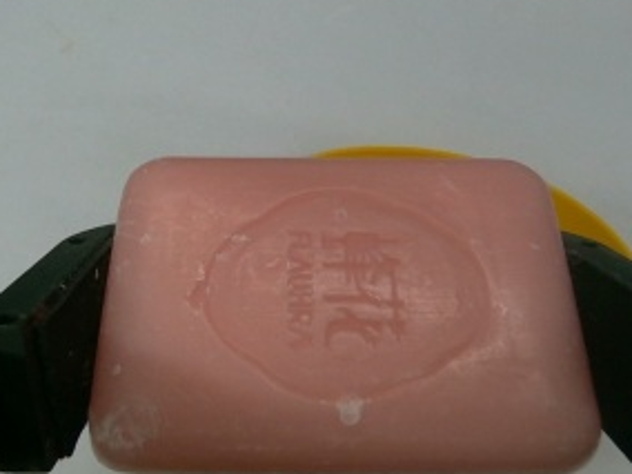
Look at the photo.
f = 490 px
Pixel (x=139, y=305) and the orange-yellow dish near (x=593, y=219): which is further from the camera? The orange-yellow dish near (x=593, y=219) sits farther back.
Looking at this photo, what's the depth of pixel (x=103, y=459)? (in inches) Close to 2.7 inches.
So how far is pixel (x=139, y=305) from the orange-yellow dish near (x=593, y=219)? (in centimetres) Looks like 13.2 centimetres.
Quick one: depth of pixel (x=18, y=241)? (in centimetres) Somewhere near 22.7 centimetres.
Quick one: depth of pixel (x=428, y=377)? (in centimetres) Its depth is about 7.1 centimetres.
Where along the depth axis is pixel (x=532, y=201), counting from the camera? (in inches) Somewhere near 3.3 inches.
